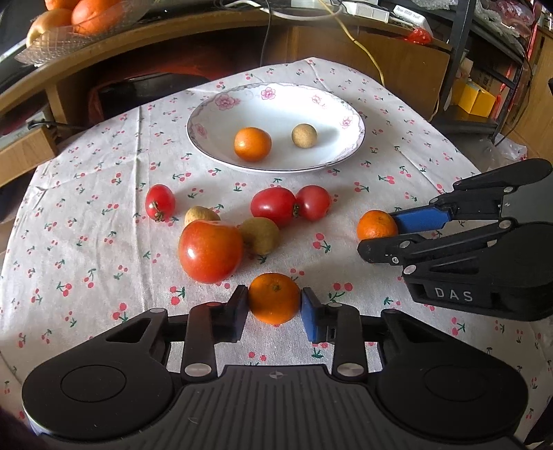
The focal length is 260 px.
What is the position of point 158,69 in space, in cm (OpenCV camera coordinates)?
(-19.8, -27.6, 33.7)

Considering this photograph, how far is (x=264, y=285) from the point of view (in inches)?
5.73

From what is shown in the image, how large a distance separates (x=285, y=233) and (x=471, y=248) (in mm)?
134

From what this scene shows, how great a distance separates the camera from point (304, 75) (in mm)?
362

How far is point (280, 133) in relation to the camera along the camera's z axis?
0.902 feet

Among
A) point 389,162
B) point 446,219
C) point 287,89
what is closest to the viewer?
point 446,219

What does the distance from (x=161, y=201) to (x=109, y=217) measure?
0.216 feet

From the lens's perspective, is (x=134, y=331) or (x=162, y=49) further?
(x=162, y=49)

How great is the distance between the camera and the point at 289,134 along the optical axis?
0.27 metres

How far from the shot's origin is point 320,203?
0.643ft

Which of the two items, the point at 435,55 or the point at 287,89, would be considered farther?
the point at 435,55

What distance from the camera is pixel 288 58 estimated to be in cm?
39.4

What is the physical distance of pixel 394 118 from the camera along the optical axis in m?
0.32

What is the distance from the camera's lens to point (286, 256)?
189 mm

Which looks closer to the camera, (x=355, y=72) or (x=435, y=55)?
(x=355, y=72)

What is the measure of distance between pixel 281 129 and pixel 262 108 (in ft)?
0.15

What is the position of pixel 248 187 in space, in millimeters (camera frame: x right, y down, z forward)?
(-25, -41, 231)

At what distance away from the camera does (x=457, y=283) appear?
3.56 inches

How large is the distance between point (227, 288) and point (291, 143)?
0.17 m

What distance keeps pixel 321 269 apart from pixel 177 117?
27.7 cm

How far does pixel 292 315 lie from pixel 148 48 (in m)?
0.54

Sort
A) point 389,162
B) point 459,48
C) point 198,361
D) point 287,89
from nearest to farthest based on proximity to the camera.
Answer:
point 198,361 → point 389,162 → point 287,89 → point 459,48

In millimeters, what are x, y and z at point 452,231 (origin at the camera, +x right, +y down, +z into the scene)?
(169, -2, 205)
